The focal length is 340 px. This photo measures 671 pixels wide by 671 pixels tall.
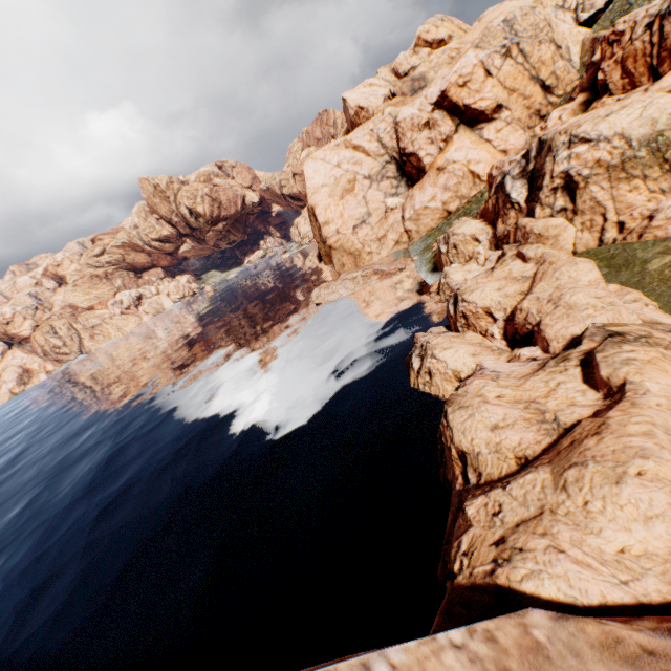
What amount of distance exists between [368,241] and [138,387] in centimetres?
4272

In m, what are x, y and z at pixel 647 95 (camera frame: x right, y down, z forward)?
(18.55, -14.25, 19.95)

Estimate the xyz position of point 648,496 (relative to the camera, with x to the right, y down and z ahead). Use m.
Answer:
(6.11, 3.14, 6.55)

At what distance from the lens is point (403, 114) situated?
2212 inches

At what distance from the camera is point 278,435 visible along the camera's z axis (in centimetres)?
2316

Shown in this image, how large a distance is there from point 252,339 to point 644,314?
133 ft

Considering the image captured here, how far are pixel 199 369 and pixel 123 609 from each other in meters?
31.1

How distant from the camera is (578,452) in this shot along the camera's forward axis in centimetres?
808

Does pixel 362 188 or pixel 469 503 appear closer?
pixel 469 503

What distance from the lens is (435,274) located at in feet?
118

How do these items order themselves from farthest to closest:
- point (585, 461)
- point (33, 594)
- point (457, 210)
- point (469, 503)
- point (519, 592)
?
point (457, 210) → point (33, 594) → point (469, 503) → point (585, 461) → point (519, 592)

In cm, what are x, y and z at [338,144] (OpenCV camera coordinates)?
(48, -3522, 6175)

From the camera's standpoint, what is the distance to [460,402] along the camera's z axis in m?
12.7

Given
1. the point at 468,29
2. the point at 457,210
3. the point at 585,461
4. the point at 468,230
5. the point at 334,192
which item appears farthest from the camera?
the point at 468,29

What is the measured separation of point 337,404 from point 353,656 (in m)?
17.7

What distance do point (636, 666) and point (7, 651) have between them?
2682 cm

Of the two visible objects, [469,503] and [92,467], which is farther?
[92,467]

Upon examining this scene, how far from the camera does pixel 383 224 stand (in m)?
58.3

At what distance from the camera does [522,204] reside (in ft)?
80.3

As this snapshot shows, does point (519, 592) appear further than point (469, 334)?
No

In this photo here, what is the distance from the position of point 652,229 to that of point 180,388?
147 feet

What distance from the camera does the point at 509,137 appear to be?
49.3 m

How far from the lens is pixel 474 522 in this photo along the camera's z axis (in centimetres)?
805
